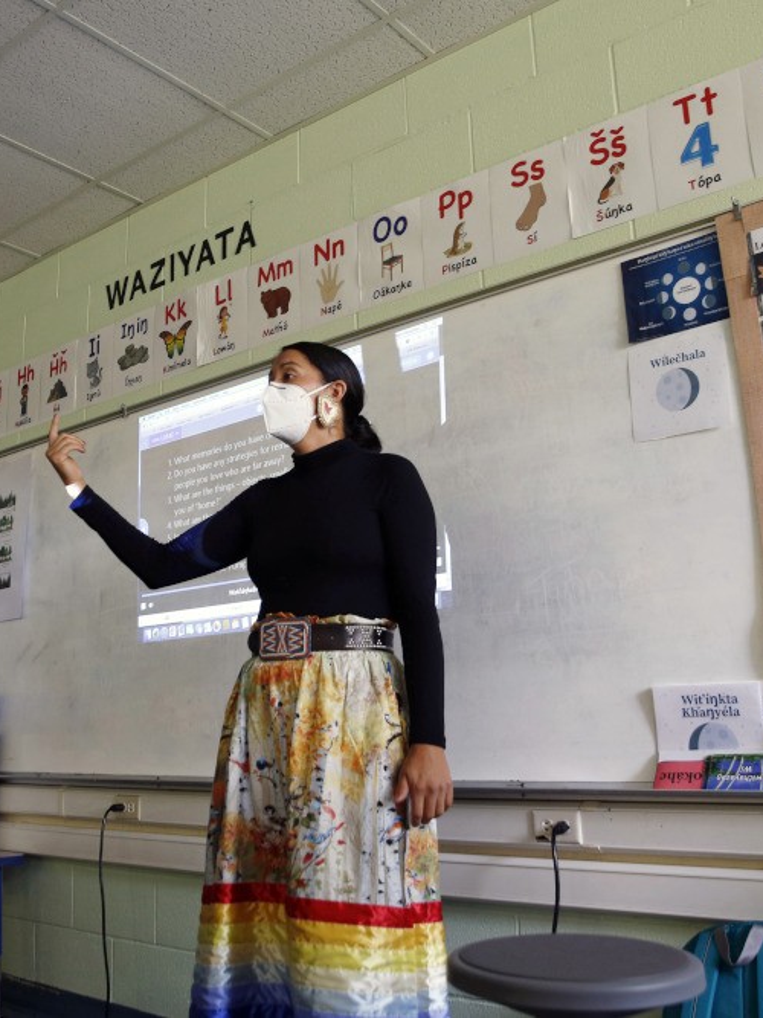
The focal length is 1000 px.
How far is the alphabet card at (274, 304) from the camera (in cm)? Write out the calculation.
Endpoints: (273, 256), (275, 340)
Physical size: about 24.9 cm
Size in pixels = sqrt((275 - 273)^2 + (340 - 256)^2) = 84 px
Depth = focal length * physical size / size in pixels = 1000 * 24.9 / 84 = 296.4 cm
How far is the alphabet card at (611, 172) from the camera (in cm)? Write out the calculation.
Endpoints: (644, 108), (573, 236)
Physical size: about 33.3 cm
Size in pixels = sqrt((644 - 573)^2 + (236 - 108)^2) = 146 px
Depth = focal length * physical size / size in pixels = 1000 * 33.3 / 146 = 228.1 cm
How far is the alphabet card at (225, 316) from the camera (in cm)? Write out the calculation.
Endpoints: (245, 269), (197, 364)
Physical size: about 33.1 cm
Size in pixels = sqrt((245 - 197)^2 + (364 - 269)^2) = 106 px
Depth = focal length * physical size / size in pixels = 1000 * 33.1 / 106 = 312.3 cm
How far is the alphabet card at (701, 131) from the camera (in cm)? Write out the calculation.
Endpoints: (691, 86), (706, 194)
Physical size: about 23.3 cm
Size in pixels = sqrt((706 - 691)^2 + (194 - 86)^2) = 109 px
Depth = focal length * physical size / size in pixels = 1000 * 23.3 / 109 = 213.8 cm
